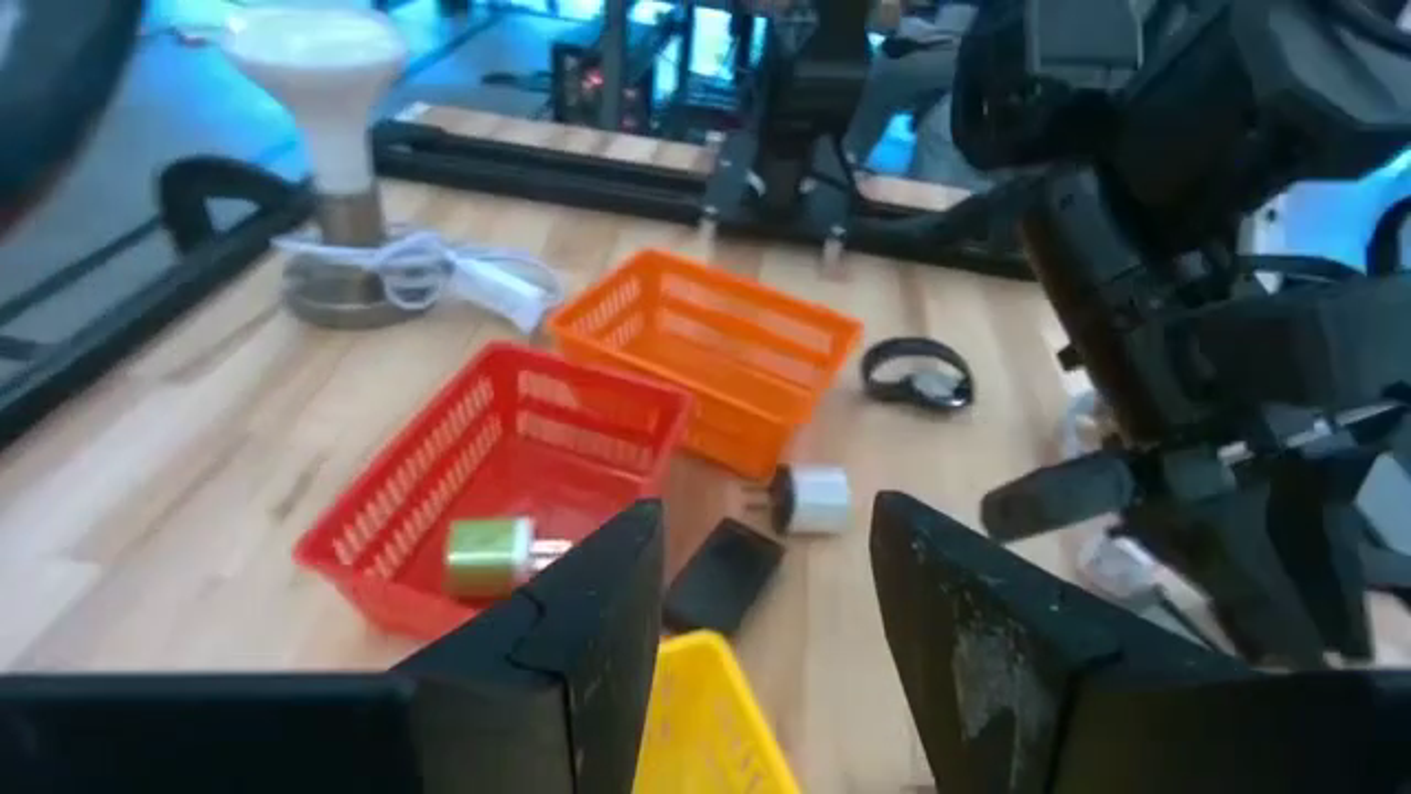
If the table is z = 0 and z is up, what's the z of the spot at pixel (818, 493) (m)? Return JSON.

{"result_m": 0.027}

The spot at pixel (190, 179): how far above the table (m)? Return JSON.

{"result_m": 0.031}

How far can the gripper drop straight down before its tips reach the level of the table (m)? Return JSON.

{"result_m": 0.199}

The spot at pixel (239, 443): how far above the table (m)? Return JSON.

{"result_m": 0.000}

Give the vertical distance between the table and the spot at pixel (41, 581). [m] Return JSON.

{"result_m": 0.000}

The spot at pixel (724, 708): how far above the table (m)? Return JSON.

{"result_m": 0.050}

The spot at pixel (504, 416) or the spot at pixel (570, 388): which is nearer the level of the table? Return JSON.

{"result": "spot at pixel (504, 416)"}

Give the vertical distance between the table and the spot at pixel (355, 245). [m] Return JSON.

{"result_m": 0.046}

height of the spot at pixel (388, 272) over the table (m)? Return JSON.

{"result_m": 0.033}

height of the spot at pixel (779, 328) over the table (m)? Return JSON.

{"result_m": 0.035}

